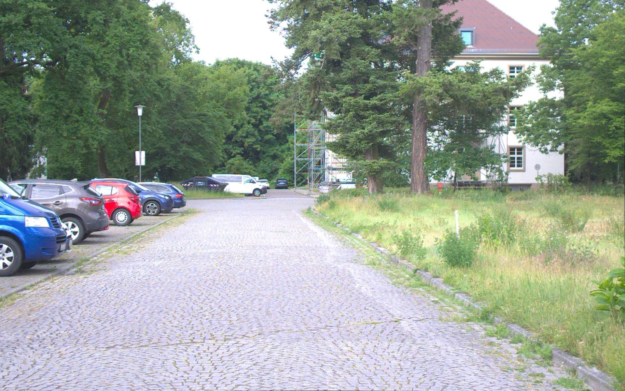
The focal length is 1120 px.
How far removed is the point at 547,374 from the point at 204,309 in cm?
500

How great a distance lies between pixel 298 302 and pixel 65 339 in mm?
3568

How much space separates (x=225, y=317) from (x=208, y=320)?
25cm

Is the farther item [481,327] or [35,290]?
[35,290]

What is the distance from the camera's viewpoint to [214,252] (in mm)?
23700

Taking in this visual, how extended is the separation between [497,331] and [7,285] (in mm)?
8715

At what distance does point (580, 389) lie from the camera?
27.7ft

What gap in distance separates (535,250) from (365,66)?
41.8m

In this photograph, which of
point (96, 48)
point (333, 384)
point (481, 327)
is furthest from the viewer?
point (96, 48)

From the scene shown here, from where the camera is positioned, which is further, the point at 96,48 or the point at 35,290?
the point at 96,48

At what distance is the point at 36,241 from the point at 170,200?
29.6 m

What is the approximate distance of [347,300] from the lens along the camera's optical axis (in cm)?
1419

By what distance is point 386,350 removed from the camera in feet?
33.1

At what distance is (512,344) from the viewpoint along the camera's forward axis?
1084 centimetres

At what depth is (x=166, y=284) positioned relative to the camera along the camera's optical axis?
53.5ft

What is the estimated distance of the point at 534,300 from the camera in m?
11.9

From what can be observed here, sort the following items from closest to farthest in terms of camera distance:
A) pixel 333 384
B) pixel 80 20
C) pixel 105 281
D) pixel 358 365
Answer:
pixel 333 384 → pixel 358 365 → pixel 105 281 → pixel 80 20

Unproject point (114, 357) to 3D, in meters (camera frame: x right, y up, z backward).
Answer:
(-1.70, -1.43, -9.67)

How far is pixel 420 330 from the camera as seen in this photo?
11.5 m

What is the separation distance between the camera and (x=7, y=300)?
1505cm

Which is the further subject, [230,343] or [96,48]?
[96,48]

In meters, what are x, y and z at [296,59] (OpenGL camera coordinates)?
(-0.78, 7.57, -64.27)

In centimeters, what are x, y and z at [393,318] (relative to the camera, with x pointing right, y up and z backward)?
(91, -140, -1231)
